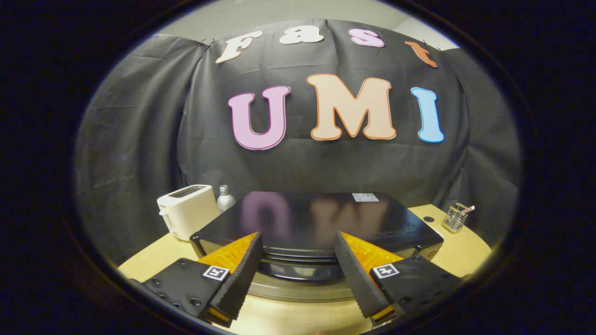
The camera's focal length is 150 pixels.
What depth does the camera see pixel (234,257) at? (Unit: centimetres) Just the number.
8.9

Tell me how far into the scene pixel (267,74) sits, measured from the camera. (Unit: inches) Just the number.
21.6

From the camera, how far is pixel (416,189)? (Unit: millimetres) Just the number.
564

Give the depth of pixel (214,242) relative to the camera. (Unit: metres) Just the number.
0.136

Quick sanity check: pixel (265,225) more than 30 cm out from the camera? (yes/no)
No

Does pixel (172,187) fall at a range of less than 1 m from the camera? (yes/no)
Yes

